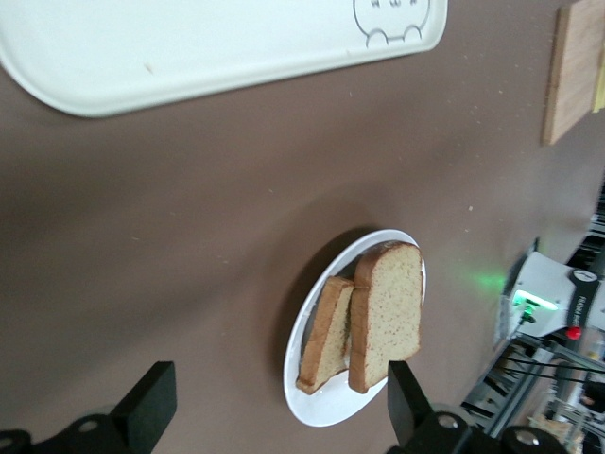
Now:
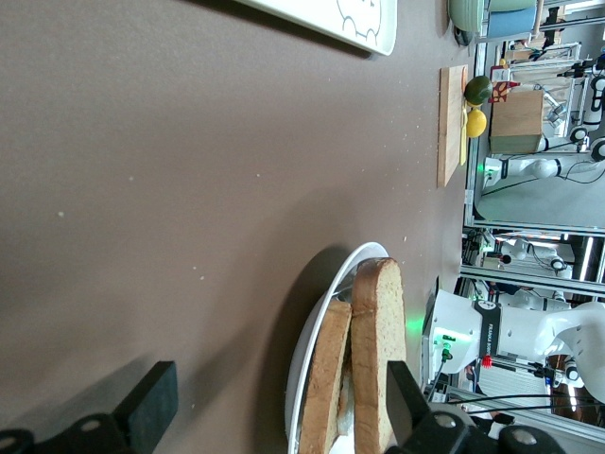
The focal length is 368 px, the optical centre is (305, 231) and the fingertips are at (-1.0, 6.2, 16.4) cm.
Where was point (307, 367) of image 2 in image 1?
[306, 320]
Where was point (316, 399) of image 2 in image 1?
[313, 343]
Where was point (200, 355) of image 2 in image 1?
[223, 312]
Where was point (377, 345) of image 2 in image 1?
[369, 313]
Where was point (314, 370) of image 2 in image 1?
[314, 323]
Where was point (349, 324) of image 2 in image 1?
[350, 294]
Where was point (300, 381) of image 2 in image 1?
[299, 329]
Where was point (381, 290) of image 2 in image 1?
[380, 272]
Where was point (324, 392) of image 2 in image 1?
[319, 339]
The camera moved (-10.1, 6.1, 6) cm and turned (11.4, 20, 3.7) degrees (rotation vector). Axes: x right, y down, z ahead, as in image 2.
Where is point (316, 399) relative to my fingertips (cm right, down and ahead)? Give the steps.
Match in image 1: (313, 343)
Lens distortion: small
Corrected for the turn = (313, 343) rotated by (-11.4, -20, -3.7) degrees = (186, 443)
Disparity in x = 186 - 316 = -130 px
Pixels from centre = 186 - 305 = -119 px
Depth = (focal length · move right - pixels from centre · move ahead) / disparity = (368 · (-10.1) - (-119) · 6) / (-130) = (-3716.8 - (-714)) / (-130) = -3002.8 / (-130) = 23.1 cm
Right of the camera = (x - centre x) · depth / focal length = (316 - 305) · 23.1 / 368 = 0.7 cm
Down from the camera = (y - centre y) · depth / focal length = (399 - 231) · 23.1 / 368 = 10.5 cm
From the fingertips = (right, down, depth) - fingertips = (0.7, 10.5, 23.1) - (-1.0, 6.2, 16.4) = (1.7, 4.3, 6.7) cm
Between the fingers? no
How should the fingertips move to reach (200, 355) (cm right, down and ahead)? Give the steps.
Match in image 1: (223, 312)
Lens distortion: small
Corrected for the turn = (223, 312) rotated by (-11.4, -20, -3.7) degrees = (66, 426)
Disparity in x = 66 - 200 = -134 px
Pixels from centre = 66 - 305 = -239 px
Depth = (focal length · move right - pixels from centre · move ahead) / disparity = (368 · (-10.1) - (-239) · 6) / (-134) = (-3716.8 - (-1434)) / (-134) = -2282.8 / (-134) = 17.0 cm
Right of the camera = (x - centre x) · depth / focal length = (200 - 305) · 17.0 / 368 = -4.9 cm
Down from the camera = (y - centre y) · depth / focal length = (355 - 231) · 17.0 / 368 = 5.7 cm
From the fingertips = (right, down, depth) - fingertips = (-4.9, 5.7, 17.0) - (-1.0, 6.2, 16.4) = (-3.9, -0.5, 0.6) cm
Between the fingers? maybe
